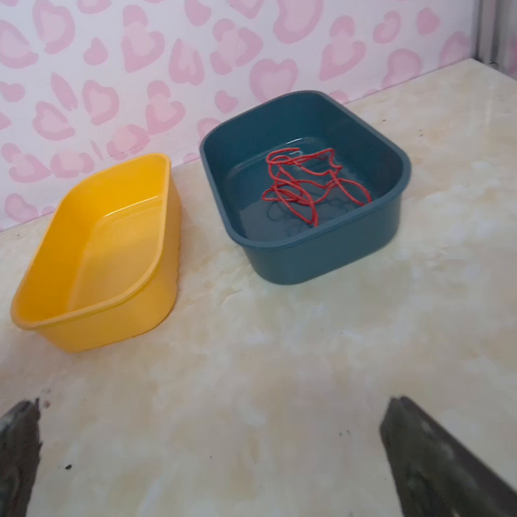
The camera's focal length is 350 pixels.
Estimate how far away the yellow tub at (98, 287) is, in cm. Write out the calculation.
True size ~ 24.7 cm
Edge pixels: (68, 351), (164, 155)
Size in the image = sqrt((164 - 68)**2 + (351 - 155)**2) = 218 px
Depth = focal length * true size / size in the image = 350 * 24.7 / 218 = 39.7 cm
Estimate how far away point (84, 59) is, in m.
0.52
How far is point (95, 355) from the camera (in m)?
0.35
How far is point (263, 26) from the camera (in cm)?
49.8
